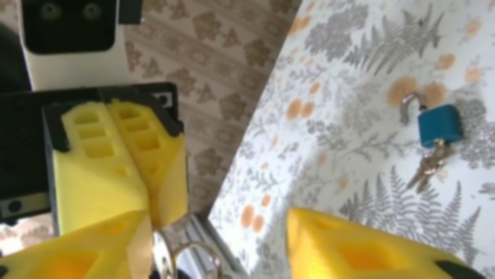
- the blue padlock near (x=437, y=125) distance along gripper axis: 221 millimetres
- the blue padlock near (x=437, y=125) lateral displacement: right by 221 millimetres
